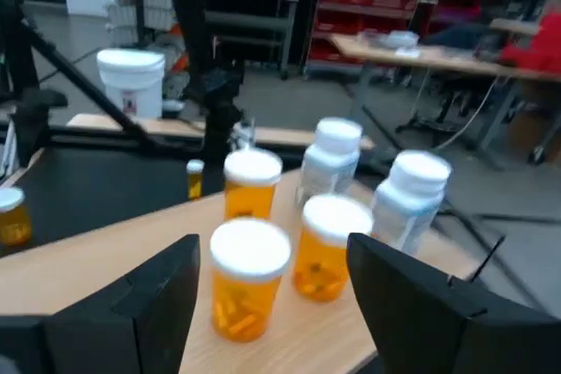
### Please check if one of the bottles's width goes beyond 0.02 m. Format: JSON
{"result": true}

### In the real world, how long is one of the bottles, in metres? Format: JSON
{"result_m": 0.077}

